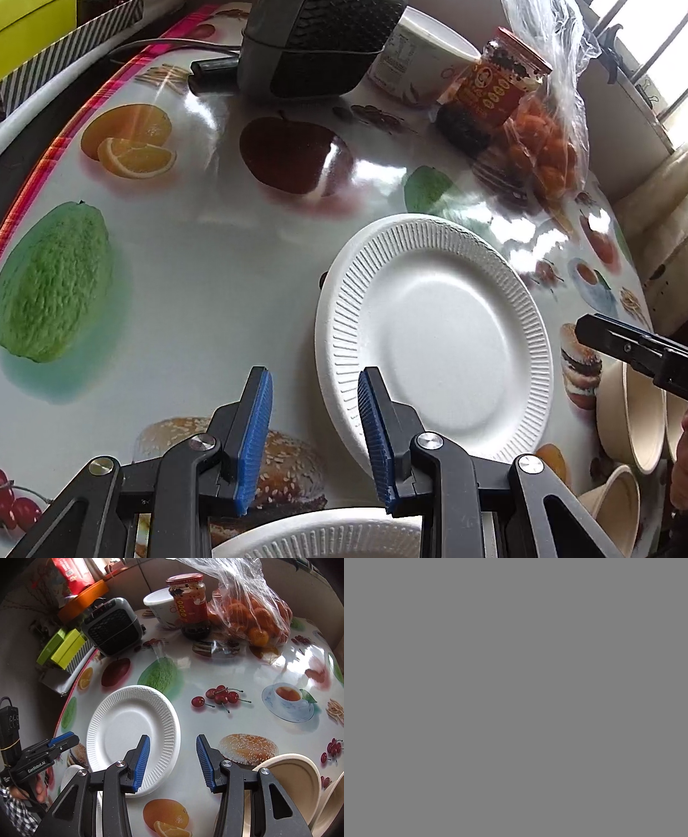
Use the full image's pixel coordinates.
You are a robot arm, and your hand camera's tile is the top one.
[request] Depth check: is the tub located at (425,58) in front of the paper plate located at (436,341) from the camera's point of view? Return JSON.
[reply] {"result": false}
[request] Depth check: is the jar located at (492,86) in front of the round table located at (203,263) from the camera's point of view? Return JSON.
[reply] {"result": false}
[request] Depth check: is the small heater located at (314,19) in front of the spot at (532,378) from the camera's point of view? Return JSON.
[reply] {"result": true}
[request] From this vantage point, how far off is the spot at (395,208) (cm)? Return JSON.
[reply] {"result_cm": 23.7}
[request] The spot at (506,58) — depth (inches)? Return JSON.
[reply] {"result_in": 9.3}
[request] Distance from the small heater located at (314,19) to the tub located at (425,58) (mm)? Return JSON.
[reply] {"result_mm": 149}
